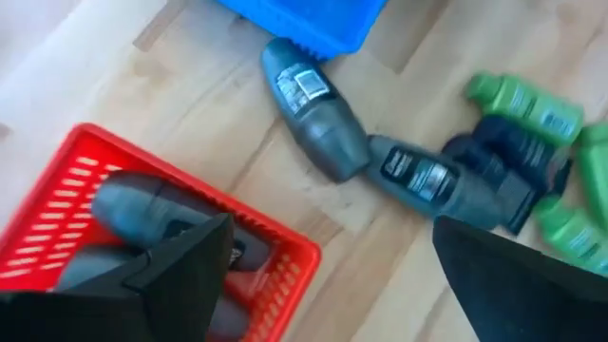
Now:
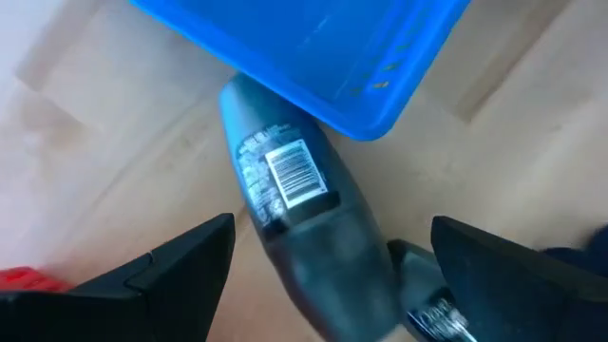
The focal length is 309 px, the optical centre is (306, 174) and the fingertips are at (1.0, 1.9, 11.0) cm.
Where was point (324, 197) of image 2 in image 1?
[327, 94]
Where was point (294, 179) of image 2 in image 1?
[311, 86]
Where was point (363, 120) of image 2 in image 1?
[344, 38]
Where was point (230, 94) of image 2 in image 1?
[267, 51]
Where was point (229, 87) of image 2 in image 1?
[267, 48]
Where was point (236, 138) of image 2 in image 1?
[273, 73]
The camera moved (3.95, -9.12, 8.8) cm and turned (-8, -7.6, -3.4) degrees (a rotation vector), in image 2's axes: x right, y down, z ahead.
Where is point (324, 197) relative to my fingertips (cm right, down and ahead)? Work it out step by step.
Match in image 1: (327, 94)
Lens distortion: small
Without the rotation = (327, 94) rotated by (8, 7.6, 3.4) degrees = (377, 47)
Disparity in y = 47 − 197 = -150 px
Pixels from centre = 47 − 174 = -127 px
Depth = (focal length × move down − pixels from centre × move ahead) ÷ disparity = (309 × (-9.12) − (-127) × 8.8) ÷ (-150) = (-2818.08 − (-1117.6)) ÷ (-150) = -1700.48 ÷ (-150) = 11.3 cm
Right of the camera = (x − centre x) × depth ÷ focal length = (324 − 306) × 11.3 ÷ 309 = 0.7 cm
Down from the camera = (y − centre y) × depth ÷ focal length = (197 − 174) × 11.3 ÷ 309 = 0.8 cm
From the fingertips = (right, down, depth) − fingertips = (0.7, 0.8, 11.3) − (1.0, 1.9, 11.0) = (-0.3, -1.1, 0.3) cm
Would the fingertips close on that exact spot? maybe
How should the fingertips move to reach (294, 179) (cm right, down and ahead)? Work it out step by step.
Match in image 1: (311, 86)
Lens distortion: small
Without the rotation = (311, 86) rotated by (8, 7.6, 3.4) degrees = (361, 37)
Disparity in y = 37 − 179 = -142 px
Pixels from centre = 37 − 174 = -137 px
Depth = (focal length × move down − pixels from centre × move ahead) ÷ disparity = (309 × (-9.12) − (-137) × 8.8) ÷ (-142) = (-2818.08 − (-1205.6)) ÷ (-142) = -1612.48 ÷ (-142) = 11.4 cm
Right of the camera = (x − centre x) × depth ÷ focal length = (294 − 306) × 11.4 ÷ 309 = -0.4 cm
Down from the camera = (y − centre y) × depth ÷ focal length = (179 − 174) × 11.4 ÷ 309 = 0.2 cm
From the fingertips = (right, down, depth) − fingertips = (-0.4, 0.2, 11.4) − (1.0, 1.9, 11.0) = (-1.4, -1.7, 0.4) cm
Would the fingertips close on that exact spot? maybe
